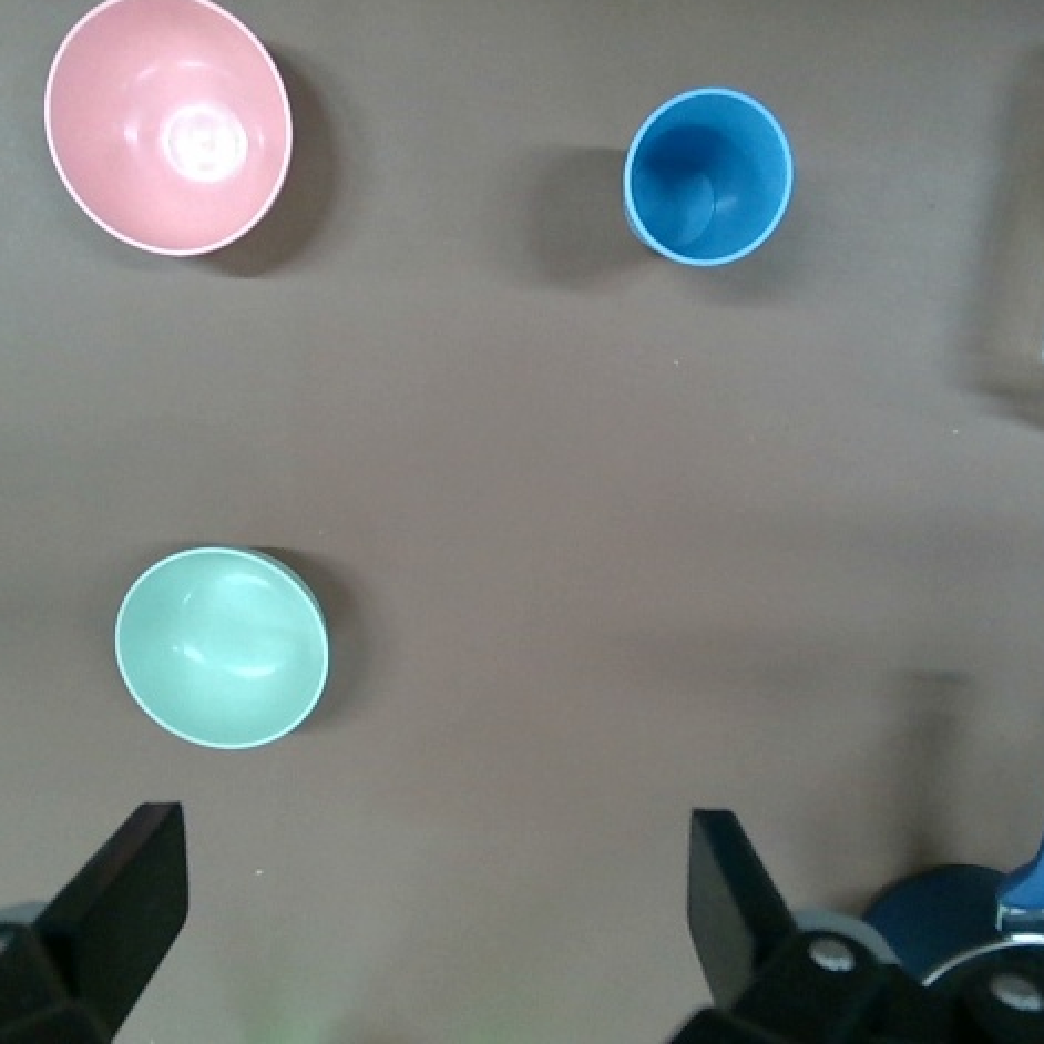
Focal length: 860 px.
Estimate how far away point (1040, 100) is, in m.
0.509
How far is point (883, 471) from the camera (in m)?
0.561
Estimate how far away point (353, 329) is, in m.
0.541
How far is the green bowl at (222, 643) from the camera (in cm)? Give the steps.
Real span ≈ 13.4 cm
Edges: (116, 648), (326, 648)
Apparent span = 326 − 116 = 210 px
Distance = focal length × real span / apparent span = 860 × 13.4 / 210 = 54.9 cm
